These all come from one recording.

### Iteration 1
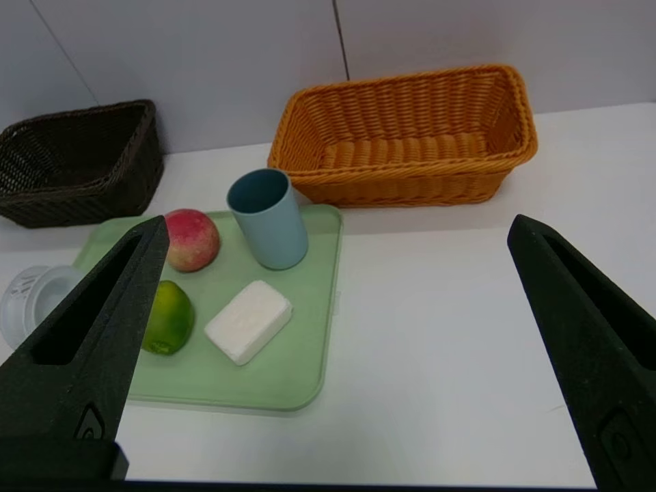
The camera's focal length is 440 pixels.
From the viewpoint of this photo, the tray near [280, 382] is 43.1 centimetres away.

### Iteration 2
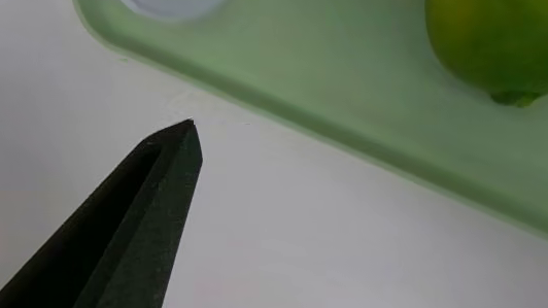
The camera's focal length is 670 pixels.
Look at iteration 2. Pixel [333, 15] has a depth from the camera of 28.7 centimetres.
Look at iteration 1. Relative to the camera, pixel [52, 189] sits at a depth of 57.0 centimetres.
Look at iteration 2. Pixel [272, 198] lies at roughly 30.8 centimetres from the camera.
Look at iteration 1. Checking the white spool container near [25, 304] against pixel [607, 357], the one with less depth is pixel [607, 357].
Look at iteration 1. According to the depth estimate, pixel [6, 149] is 69.3 centimetres from the camera.
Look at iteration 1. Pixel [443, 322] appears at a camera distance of 44.1 centimetres.
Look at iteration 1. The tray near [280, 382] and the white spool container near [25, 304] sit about 27.6 centimetres from each other.
